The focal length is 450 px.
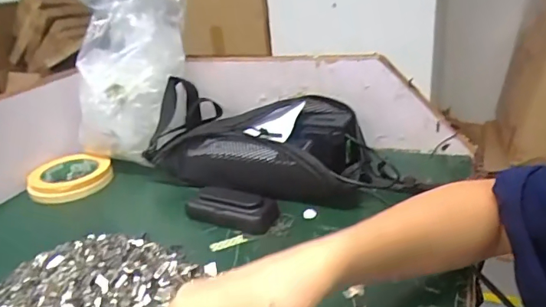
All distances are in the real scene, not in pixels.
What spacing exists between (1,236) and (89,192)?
11.5 cm

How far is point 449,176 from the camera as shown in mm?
561

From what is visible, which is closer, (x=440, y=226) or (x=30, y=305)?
(x=440, y=226)

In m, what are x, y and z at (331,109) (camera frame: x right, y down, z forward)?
(0.075, -0.056, 0.571)

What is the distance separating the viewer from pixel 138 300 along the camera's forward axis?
0.39 m

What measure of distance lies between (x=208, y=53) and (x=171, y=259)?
124.5 centimetres

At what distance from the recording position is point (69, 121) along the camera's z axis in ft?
2.29

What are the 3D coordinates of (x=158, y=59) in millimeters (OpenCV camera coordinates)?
(-159, -131, 618)

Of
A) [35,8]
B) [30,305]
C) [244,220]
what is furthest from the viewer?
[35,8]

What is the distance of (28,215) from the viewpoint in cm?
57.8

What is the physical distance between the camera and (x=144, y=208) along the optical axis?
0.60 meters

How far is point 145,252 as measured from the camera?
17.36 inches

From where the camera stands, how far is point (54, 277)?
0.41 meters

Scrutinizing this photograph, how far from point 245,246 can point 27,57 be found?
7.407 feet

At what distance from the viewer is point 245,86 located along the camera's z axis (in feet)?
2.27

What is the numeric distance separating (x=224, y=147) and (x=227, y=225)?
0.12 m

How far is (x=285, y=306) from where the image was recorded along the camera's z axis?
254 mm

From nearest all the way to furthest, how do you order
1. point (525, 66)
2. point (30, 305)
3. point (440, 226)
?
point (440, 226) < point (30, 305) < point (525, 66)

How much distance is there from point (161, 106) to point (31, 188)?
202 millimetres

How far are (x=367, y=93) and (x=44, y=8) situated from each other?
2.00 meters

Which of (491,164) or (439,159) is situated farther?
(491,164)

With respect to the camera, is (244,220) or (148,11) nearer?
(244,220)

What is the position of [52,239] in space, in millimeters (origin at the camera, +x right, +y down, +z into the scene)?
(-287, 112, 582)
